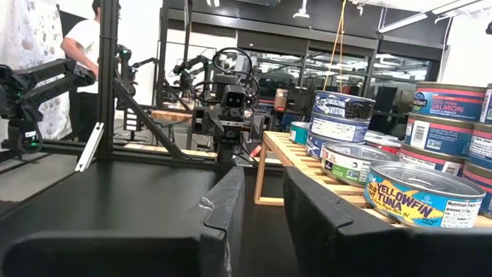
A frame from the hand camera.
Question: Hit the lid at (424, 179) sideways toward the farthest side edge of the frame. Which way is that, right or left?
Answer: Left

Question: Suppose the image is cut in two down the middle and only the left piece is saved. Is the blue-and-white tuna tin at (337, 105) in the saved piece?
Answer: No

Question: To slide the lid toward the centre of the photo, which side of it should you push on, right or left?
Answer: Right

